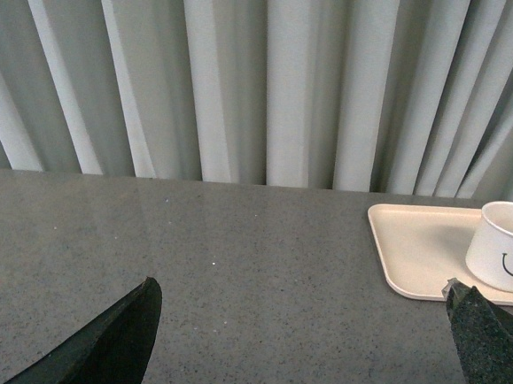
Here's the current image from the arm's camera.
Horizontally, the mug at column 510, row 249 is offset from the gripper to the right.
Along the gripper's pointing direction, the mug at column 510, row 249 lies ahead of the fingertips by 0.251 m.
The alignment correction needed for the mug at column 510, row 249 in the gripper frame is 0.269 m to the right and 0.163 m down.
